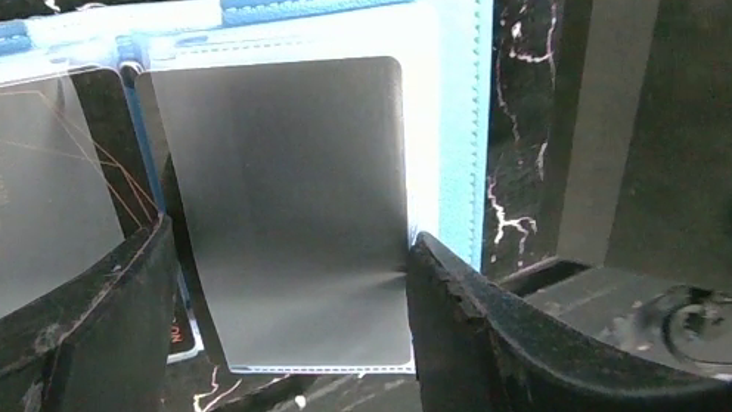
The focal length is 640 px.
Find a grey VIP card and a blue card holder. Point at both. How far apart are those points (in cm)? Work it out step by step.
Grey VIP card: pixel (273, 136), depth ≈ 13.4 cm
Blue card holder: pixel (273, 25), depth ≈ 12.9 cm
Difference in the image plane ≈ 2.2 cm
Depth difference = 13.4 - 12.9 = 0.5 cm
Distance = sqrt(difference in the image plane^2 + depth difference^2) = sqrt(2.2^2 + 0.5^2) = 2.3 cm
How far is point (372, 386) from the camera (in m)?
0.26
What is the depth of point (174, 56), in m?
0.13
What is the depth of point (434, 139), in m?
0.14
